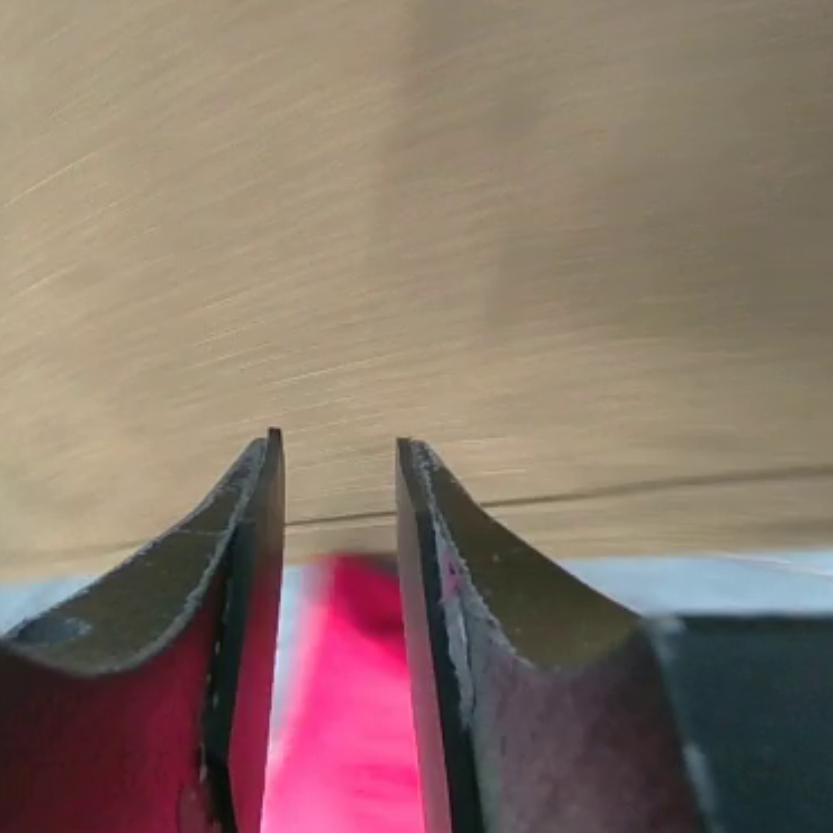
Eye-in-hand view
What is the Euclidean distance from the gripper fingertips to the red cloth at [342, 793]?
0.133 metres.
